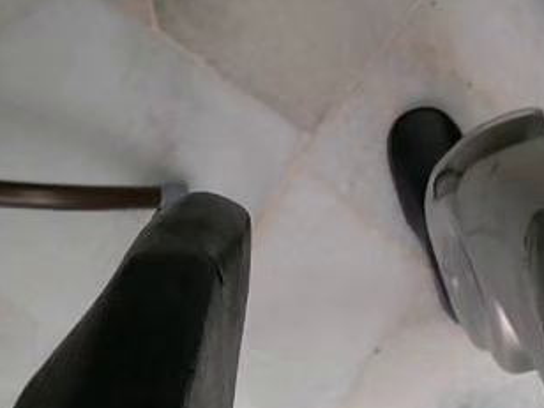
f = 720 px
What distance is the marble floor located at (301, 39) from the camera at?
61.4cm
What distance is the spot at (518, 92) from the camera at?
59.2cm
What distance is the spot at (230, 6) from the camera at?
62.1cm
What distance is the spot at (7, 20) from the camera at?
65.4cm
